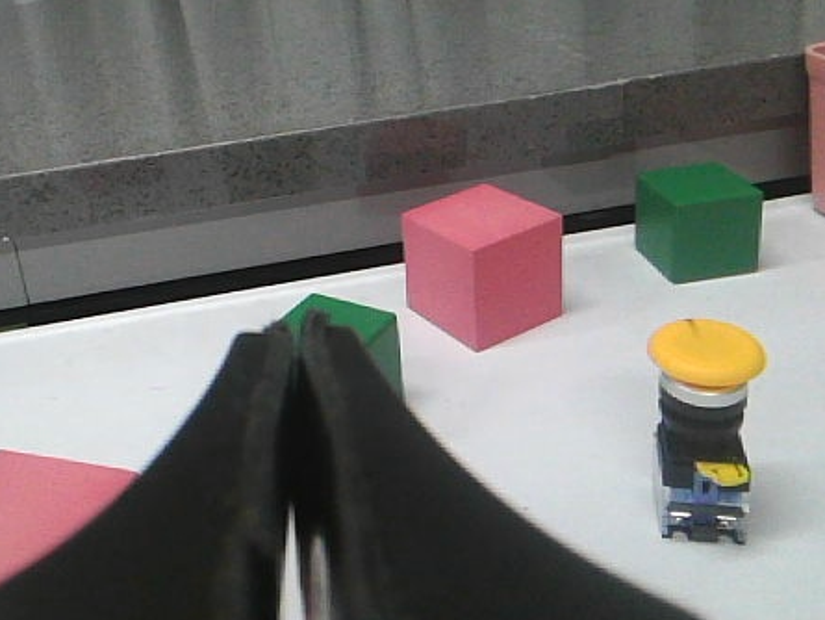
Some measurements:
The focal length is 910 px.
Input: Guess how far the pink cube located at column 482, row 247 is from the lens. Answer in a sentence.
Output: The depth is 44.9 cm.
Input: I need the width of the pink cube located at column 482, row 247. Tell me briefly.
Output: Something like 8.1 cm.
Input: Depth reading at the green cube located at column 696, row 210? Tell me briefly.
Output: 49.1 cm.
Input: Say how far the pink cube located at column 482, row 247 is from the green cube located at column 696, row 210. Answer in a sentence.
Output: That's roughly 13.0 cm.
